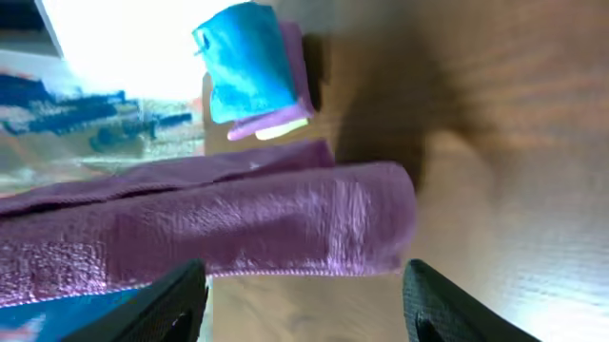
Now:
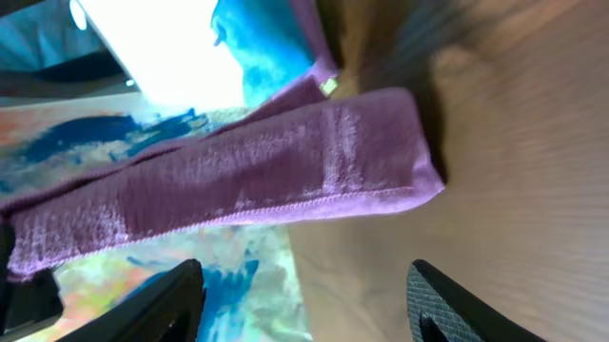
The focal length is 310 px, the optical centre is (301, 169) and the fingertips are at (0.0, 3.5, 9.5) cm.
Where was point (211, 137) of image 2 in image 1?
[216, 183]
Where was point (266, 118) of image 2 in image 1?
[275, 174]
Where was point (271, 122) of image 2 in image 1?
[282, 181]
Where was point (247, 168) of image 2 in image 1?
[252, 226]
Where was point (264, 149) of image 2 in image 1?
[272, 210]
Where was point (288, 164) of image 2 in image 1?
[294, 230]
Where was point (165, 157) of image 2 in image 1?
[162, 197]
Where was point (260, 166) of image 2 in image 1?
[265, 227]
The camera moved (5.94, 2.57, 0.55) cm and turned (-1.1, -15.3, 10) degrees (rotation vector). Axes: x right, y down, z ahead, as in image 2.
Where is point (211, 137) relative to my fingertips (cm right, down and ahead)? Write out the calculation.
Same point in image 1: (216, 183)
Lens distortion: small
Corrected for the turn = (216, 183) rotated by (1.1, 15.3, -10) degrees = (303, 184)
Parallax in x = 303 - 211 = 92 px
Pixels from centre = 303 - 301 = 2 px
Depth = (focal length * move right - pixels from centre * move ahead) / parallax = (310 * 5.94 - 2 * 0.55) / 92 = (1841.4 - 1.1) / 92 = 1840.3 / 92 = 20.0 cm
Right of the camera = (x - centre x) * depth / focal length = (211 - 301) * 20.0 / 310 = -5.8 cm
Down from the camera = (y - centre y) * depth / focal length = (137 - 169) * 20.0 / 310 = -2.1 cm
From the fingertips = (right, down, depth) - fingertips = (-5.8, -2.1, 20.0) - (0.0, 3.5, 9.5) = (-5.8, -5.6, 10.5) cm
Between the fingers? no
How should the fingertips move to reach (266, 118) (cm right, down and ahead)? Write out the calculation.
Same point in image 1: (275, 174)
Lens distortion: small
Corrected for the turn = (275, 174) rotated by (1.1, 15.3, -10) degrees = (359, 165)
Parallax in x = 359 - 266 = 93 px
Pixels from centre = 359 - 301 = 58 px
Depth = (focal length * move right - pixels from centre * move ahead) / parallax = (310 * 5.94 - 58 * 0.55) / 93 = (1841.4 - 31.9) / 93 = 1809.5 / 93 = 19.5 cm
Right of the camera = (x - centre x) * depth / focal length = (266 - 301) * 19.5 / 310 = -2.2 cm
Down from the camera = (y - centre y) * depth / focal length = (118 - 169) * 19.5 / 310 = -3.2 cm
From the fingertips = (right, down, depth) - fingertips = (-2.2, -3.2, 19.5) - (0.0, 3.5, 9.5) = (-2.2, -6.7, 10.0) cm
Between the fingers? no
